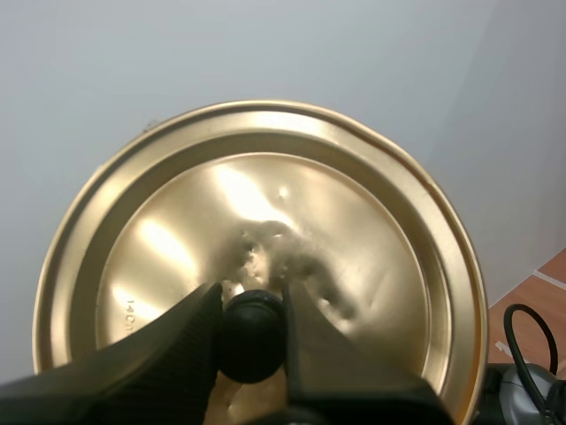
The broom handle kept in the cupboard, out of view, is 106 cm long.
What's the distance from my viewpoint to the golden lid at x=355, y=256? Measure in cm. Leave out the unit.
13.9
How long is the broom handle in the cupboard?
The broom handle is 106 cm long.
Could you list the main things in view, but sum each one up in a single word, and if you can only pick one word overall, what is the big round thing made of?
Metal
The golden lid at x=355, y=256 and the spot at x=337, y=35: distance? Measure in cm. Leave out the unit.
35.0
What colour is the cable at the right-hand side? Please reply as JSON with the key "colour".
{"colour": "black"}
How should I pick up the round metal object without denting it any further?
Hold it gently by its rim and avoid pressing on the thin middle.
